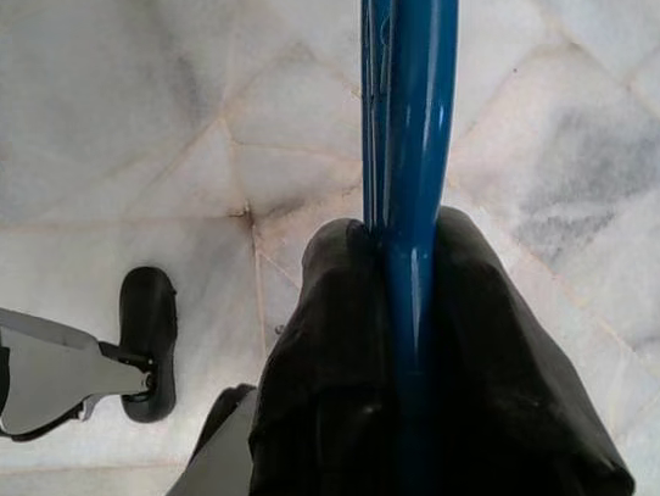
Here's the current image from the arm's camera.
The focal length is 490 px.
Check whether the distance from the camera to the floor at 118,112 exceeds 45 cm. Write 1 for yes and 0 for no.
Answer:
1
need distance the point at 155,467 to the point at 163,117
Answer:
About 45.3 cm
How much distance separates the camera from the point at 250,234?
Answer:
About 63.6 cm
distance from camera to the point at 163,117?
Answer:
About 63.4 cm
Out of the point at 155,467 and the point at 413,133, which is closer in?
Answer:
The point at 413,133
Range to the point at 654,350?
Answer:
About 66.2 cm
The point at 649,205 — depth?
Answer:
About 65.7 cm
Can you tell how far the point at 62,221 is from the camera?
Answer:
About 63.0 cm
